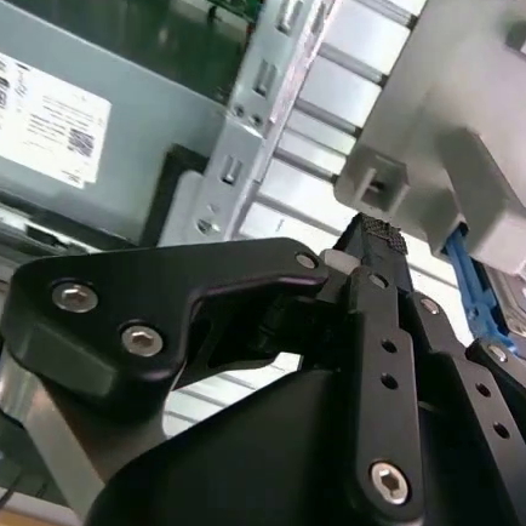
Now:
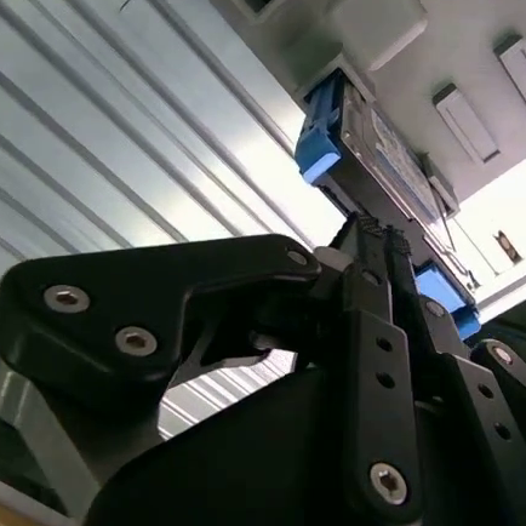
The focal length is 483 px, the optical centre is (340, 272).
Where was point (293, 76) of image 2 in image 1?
[419, 226]
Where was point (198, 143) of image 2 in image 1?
hidden
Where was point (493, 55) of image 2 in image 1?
out of view
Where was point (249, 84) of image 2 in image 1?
hidden
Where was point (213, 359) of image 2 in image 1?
on the gripper
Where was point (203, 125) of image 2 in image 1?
hidden
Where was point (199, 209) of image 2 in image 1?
hidden
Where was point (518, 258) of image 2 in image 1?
out of view
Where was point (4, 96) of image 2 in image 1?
hidden
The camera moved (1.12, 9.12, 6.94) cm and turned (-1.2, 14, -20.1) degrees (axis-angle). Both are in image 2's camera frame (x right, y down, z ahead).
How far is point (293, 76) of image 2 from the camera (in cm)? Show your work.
Match in image 1: (419, 226)
Lens distortion: small
With the camera's turn undone = (419, 226) rotated by (1.2, -14, 20.1) degrees = (315, 226)
Shift in y = 226 − 76 = 150 px
Pixels from centre = 226 − 272 = -46 px
Depth = (focal length × move down − pixels from centre × move ahead) ÷ shift = (483 × 9.12 − (-46) × 6.94) ÷ 150 = (4404.96 − (-319.24)) ÷ 150 = 4724.2 ÷ 150 = 31.5 cm
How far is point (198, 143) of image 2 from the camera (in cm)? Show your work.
Match in image 1: hidden, so can't triangulate
Estimated depth ≈ 34.6 cm
